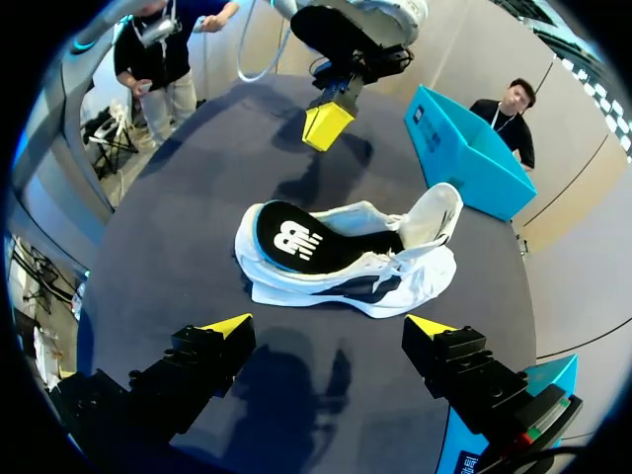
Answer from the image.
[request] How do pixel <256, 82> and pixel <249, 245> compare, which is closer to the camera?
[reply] Pixel <249, 245>
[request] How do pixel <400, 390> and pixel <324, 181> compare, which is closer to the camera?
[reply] Pixel <400, 390>
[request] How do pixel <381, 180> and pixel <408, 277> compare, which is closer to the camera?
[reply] Pixel <408, 277>
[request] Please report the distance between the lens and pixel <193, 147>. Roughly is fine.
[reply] 348 mm
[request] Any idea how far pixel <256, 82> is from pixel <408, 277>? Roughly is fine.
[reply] 802 mm
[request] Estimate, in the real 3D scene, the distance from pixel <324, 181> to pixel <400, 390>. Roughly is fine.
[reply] 352 mm
